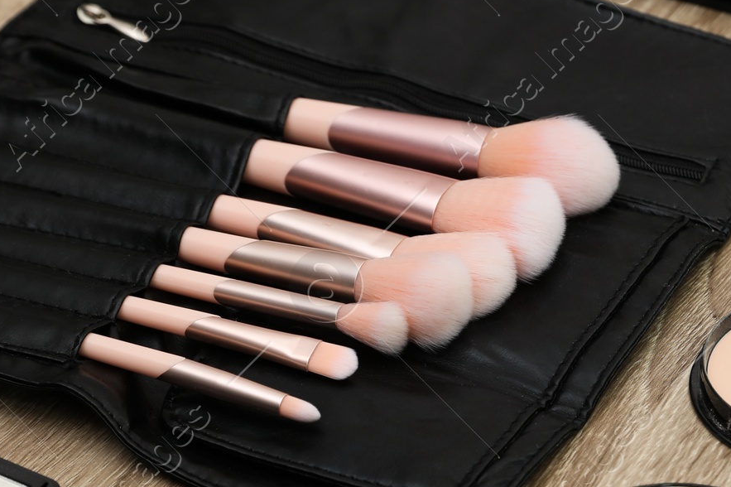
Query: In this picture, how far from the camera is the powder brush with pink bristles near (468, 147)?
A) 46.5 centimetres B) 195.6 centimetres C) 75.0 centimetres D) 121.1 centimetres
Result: C
